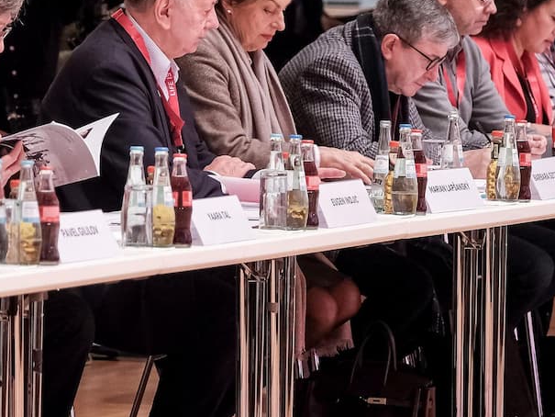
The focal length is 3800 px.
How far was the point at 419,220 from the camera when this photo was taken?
27.2ft

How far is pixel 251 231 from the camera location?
7.76m

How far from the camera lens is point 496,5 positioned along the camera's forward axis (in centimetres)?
1139

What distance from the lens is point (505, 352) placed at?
31.7ft

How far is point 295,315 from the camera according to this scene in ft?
27.8

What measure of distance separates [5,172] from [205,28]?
4.22ft

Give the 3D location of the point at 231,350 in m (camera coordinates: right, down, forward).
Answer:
(-0.10, 0.32, 8.53)

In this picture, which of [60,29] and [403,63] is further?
[60,29]

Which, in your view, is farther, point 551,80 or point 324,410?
point 551,80

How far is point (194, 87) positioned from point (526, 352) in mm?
1505

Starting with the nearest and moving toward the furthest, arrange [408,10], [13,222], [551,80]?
1. [13,222]
2. [408,10]
3. [551,80]

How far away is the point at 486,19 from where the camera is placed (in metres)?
10.9

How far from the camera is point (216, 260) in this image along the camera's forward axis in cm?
720

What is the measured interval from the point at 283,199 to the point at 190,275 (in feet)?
2.44

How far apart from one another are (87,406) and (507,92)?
1.56 m

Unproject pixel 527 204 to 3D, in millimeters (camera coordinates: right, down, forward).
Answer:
(588, -10, 8971)

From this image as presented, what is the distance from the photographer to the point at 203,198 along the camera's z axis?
7.67m

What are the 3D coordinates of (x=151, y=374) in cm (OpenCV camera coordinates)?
(-42, 55, 1259)

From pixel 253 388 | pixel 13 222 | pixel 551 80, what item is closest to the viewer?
pixel 13 222

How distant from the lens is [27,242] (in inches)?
255

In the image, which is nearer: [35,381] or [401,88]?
[35,381]

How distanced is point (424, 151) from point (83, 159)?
1916 mm

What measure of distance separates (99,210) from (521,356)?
9.95 feet
